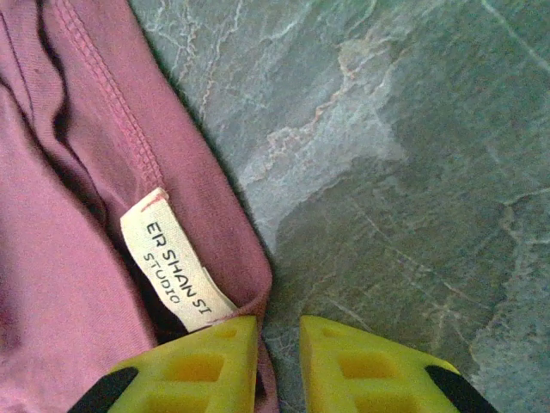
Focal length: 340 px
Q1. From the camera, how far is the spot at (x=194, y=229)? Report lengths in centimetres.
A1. 8.9 centimetres

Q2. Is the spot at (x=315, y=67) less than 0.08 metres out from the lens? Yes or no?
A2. Yes

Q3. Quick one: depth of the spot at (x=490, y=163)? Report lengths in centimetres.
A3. 5.9 centimetres

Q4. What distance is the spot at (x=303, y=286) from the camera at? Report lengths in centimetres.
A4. 8.6 centimetres

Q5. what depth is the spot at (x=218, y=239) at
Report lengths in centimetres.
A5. 8.8 centimetres

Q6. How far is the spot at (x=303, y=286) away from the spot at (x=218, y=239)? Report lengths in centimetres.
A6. 2.5 centimetres

